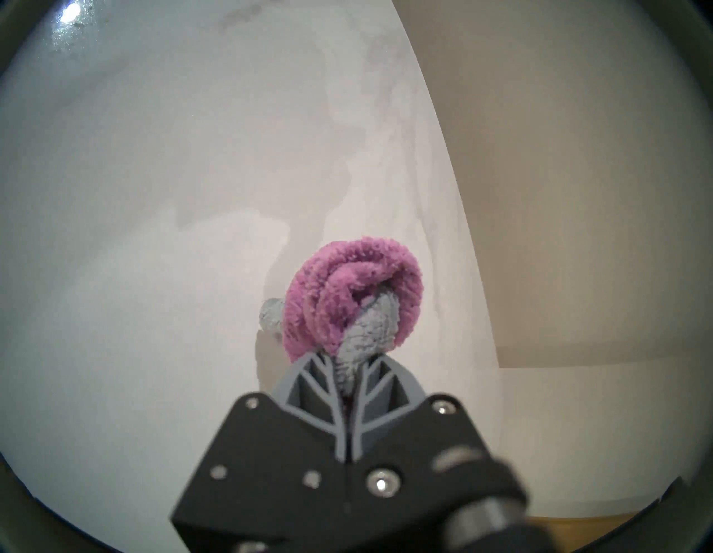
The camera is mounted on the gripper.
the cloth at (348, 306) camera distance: 100 millimetres
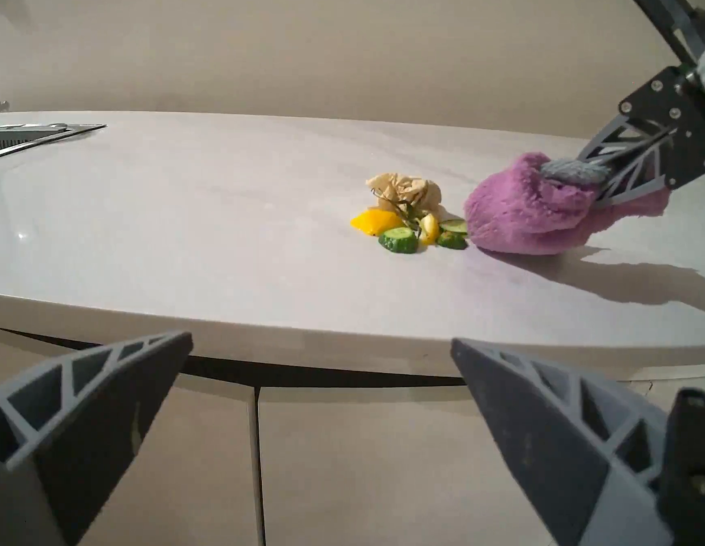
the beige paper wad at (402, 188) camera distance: 295 millimetres
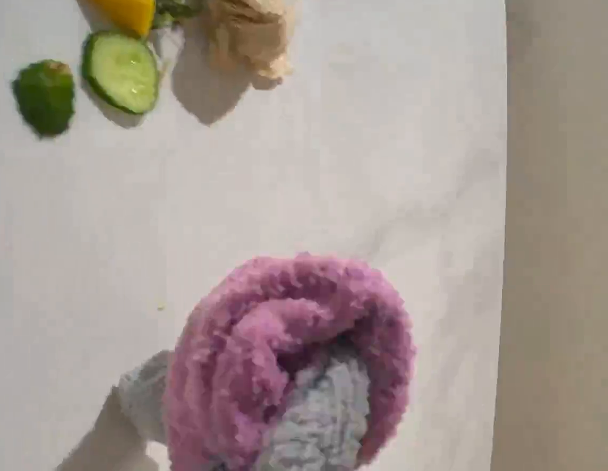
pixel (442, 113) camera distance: 530 millimetres
